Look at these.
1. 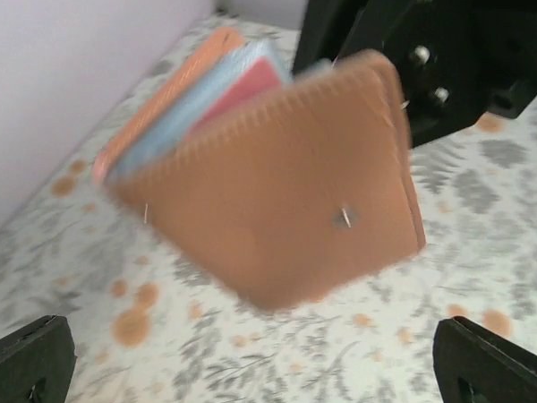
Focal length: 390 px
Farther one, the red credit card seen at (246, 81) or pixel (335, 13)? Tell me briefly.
Probably pixel (335, 13).
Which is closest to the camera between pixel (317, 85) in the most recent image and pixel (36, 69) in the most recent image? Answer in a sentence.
That's pixel (317, 85) in the most recent image.
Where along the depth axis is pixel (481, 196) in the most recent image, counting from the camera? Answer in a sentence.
Its depth is about 53.3 cm.
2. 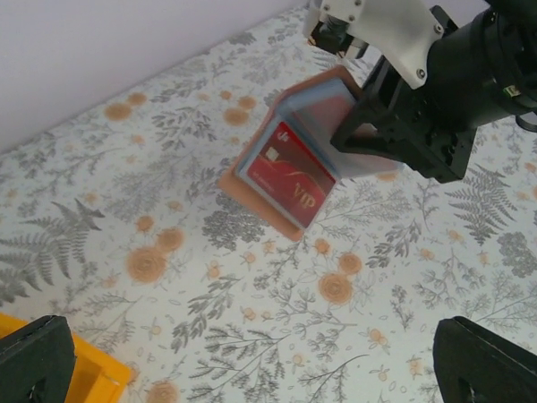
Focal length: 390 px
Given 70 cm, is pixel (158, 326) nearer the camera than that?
Yes
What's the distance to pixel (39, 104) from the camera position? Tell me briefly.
Close to 50.6 cm.
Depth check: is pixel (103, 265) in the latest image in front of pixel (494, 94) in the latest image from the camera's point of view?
No
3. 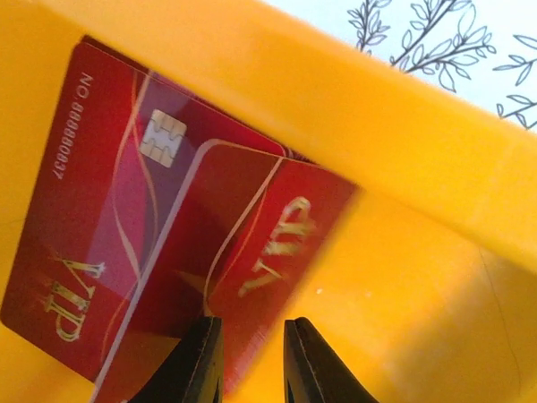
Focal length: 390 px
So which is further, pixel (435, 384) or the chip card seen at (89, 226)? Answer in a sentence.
Pixel (435, 384) is the more distant one.
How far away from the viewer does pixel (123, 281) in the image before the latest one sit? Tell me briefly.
Looks like 42.0 cm.
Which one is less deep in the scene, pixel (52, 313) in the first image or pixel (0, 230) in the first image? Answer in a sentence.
I'd say pixel (52, 313) in the first image.
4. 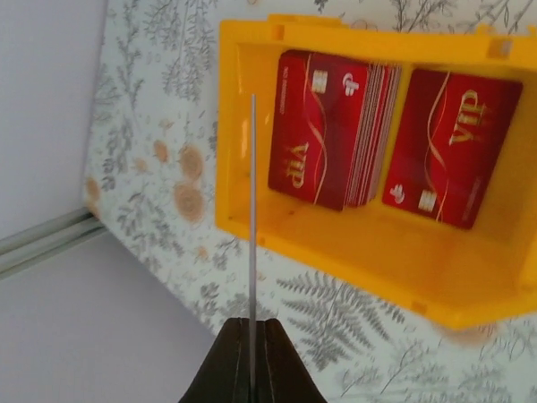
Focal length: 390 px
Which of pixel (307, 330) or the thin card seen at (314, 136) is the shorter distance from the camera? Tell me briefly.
The thin card seen at (314, 136).
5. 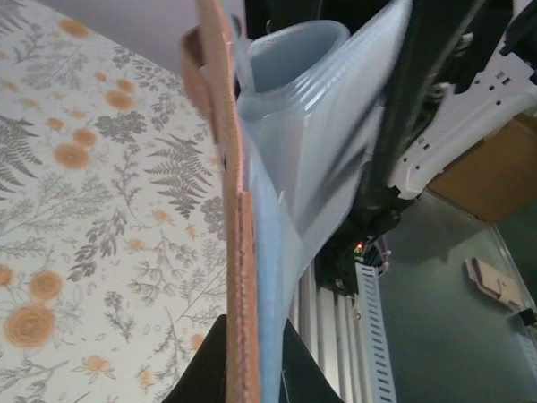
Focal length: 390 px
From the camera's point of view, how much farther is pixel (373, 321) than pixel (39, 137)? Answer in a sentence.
Pixel (373, 321) is 10.7 cm farther back.
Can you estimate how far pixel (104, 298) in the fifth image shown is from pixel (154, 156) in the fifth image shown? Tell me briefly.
Around 22.7 cm.
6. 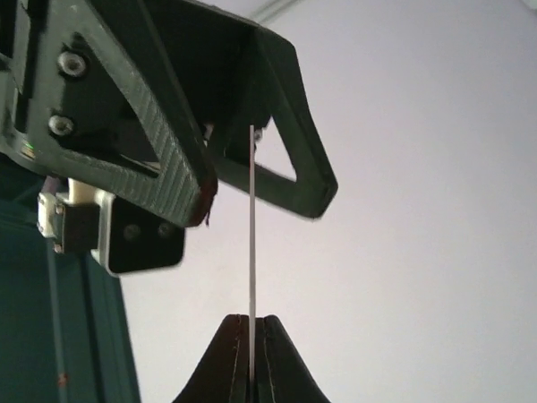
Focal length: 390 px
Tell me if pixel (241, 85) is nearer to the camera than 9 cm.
No
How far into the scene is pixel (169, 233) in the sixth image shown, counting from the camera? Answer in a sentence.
It's 19.3 cm away.
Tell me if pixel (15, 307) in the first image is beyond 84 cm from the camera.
No
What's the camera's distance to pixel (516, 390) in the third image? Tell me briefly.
Maybe 11.7 cm.
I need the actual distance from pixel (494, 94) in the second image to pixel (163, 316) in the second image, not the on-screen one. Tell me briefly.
Close to 35.2 cm.
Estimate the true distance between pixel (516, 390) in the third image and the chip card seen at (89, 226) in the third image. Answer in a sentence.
That's roughly 13.0 cm.
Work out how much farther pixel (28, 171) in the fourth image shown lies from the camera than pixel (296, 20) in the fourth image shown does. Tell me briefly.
Just about 19.4 cm.
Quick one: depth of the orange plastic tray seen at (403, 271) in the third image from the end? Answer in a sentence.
The orange plastic tray seen at (403, 271) in the third image from the end sits about 19.9 cm away.
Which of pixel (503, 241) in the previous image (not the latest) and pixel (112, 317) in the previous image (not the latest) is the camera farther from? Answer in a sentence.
I'd go with pixel (503, 241) in the previous image (not the latest).
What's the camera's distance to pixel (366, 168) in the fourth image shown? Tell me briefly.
Looks like 23.5 cm.
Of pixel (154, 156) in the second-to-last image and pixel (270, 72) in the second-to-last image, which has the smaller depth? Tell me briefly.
pixel (270, 72) in the second-to-last image
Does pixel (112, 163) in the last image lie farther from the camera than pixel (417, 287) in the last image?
No
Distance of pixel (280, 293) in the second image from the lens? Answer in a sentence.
I'd estimate 44.2 cm.
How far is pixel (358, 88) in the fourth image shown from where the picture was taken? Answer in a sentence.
The depth is 20.8 cm.
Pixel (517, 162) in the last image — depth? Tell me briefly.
Somewhere near 61.3 cm.
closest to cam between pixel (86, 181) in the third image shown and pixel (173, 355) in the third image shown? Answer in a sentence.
Pixel (173, 355) in the third image shown is closer.
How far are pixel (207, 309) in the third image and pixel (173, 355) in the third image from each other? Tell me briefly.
Approximately 2.5 cm.
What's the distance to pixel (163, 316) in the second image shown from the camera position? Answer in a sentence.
It's roughly 40.6 cm from the lens.
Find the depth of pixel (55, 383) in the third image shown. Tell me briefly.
Maybe 10.8 cm.
